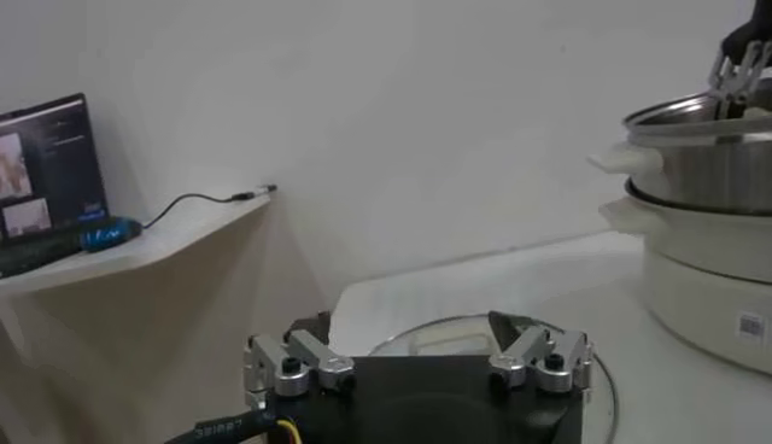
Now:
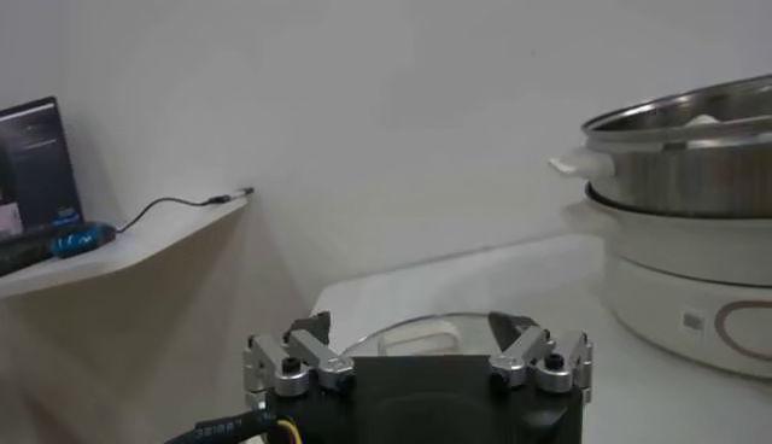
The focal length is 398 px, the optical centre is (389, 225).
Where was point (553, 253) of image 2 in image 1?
[583, 255]
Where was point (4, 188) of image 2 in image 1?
[33, 183]
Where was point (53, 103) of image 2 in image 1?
[82, 99]
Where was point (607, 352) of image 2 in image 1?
[649, 358]
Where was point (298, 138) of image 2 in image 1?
[322, 135]
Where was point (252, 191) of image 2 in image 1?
[275, 188]
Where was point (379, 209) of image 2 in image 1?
[402, 207]
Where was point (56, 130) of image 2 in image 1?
[83, 127]
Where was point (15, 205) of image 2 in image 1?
[43, 200]
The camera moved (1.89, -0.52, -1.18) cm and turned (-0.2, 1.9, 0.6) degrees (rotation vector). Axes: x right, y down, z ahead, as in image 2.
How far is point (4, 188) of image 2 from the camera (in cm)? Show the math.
Same point in image 1: (33, 183)
Lens distortion: small
Corrected for the turn = (33, 183) rotated by (0.2, -1.9, -0.6) degrees = (8, 184)
Parallax in x = 8 - 4 = 4 px, too small to triangulate
Depth by eye ≈ 73.0 cm
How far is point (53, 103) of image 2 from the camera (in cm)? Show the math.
Same point in image 1: (82, 99)
Lens distortion: small
Corrected for the turn = (82, 99) rotated by (0.2, -1.9, -0.6) degrees = (59, 97)
Parallax in x = 59 - 53 = 6 px, too small to triangulate
Depth by eye ≈ 72.1 cm
